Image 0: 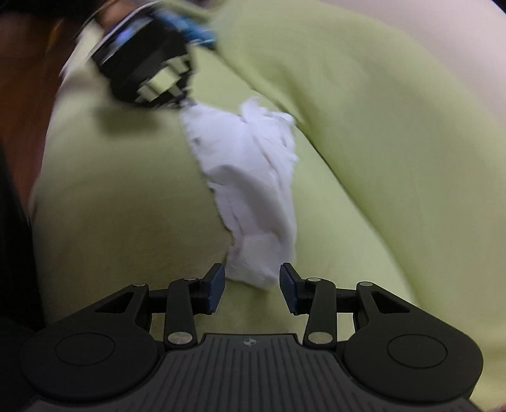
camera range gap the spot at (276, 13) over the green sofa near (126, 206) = 18.4 inches
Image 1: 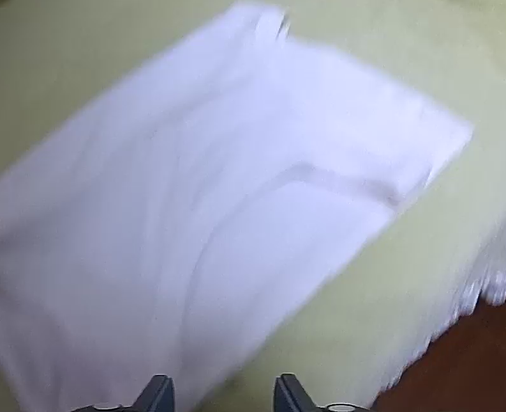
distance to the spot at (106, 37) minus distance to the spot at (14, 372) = 7.3 inches
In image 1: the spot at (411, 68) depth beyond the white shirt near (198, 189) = 2.6 inches
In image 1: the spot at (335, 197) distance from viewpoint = 12.0 inches
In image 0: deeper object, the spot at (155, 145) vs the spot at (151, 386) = The spot at (155, 145)
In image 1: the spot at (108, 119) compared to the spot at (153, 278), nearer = The spot at (153, 278)
